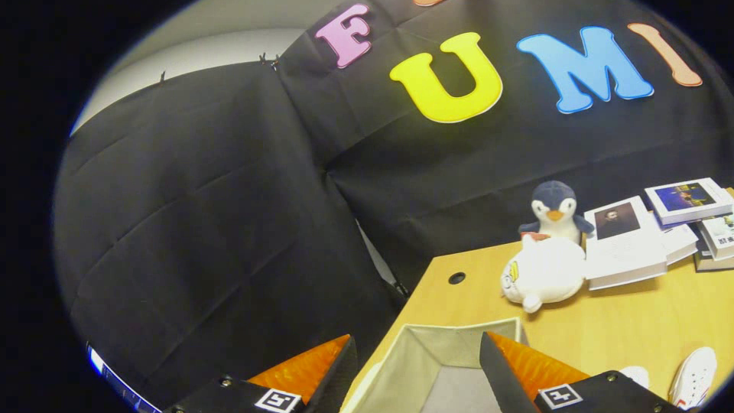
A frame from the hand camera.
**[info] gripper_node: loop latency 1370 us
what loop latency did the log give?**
the log gave a loop latency of 1370 us.

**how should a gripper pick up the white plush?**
gently, around its soft body

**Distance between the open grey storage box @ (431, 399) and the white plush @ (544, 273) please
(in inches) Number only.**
14

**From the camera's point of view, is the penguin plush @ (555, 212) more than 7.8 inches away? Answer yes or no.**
Yes

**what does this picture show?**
it's a wide-angle view from a gripper of a table with soft toys and books in front of a black curtain with colourful letters.

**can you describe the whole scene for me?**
a wooden table holds a penguin plush, a white plush, some thick books and a pair of white shoes partly in view, with an open fabric-looking bin near the front. black cloth hangs behind it with big colourful letters on it. two orange-and-black gripper fingers poke in from the bottom.

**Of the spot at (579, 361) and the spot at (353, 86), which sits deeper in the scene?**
spot at (353, 86)

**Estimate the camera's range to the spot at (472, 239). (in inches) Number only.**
33

